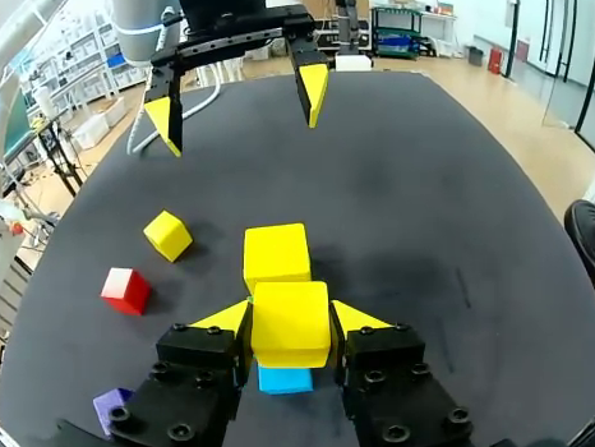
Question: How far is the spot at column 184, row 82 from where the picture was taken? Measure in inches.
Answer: 119.0 inches

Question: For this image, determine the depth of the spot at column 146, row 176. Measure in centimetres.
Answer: 33.4 centimetres

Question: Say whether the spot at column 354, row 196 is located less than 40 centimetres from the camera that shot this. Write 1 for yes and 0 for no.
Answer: 1

